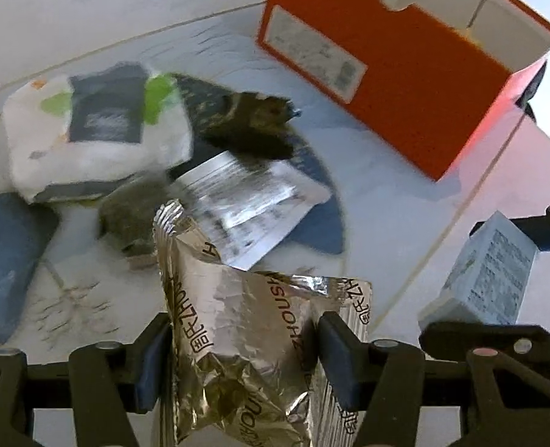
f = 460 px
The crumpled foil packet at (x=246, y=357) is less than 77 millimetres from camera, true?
No

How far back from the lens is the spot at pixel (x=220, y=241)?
236 millimetres

